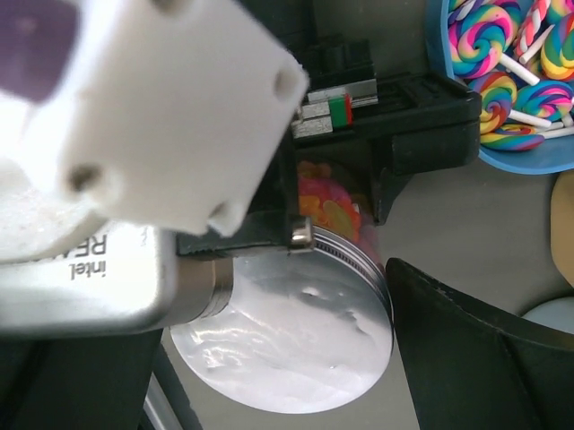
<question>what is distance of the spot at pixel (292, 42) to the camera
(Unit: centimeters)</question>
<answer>about 11.2 cm</answer>
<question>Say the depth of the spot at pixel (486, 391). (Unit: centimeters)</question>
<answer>about 7.5 cm</answer>
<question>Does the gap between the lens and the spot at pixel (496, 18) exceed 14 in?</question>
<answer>no</answer>
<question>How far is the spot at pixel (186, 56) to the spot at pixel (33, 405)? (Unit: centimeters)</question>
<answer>about 7.2 cm</answer>
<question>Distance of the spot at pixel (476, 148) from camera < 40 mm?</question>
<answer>no</answer>
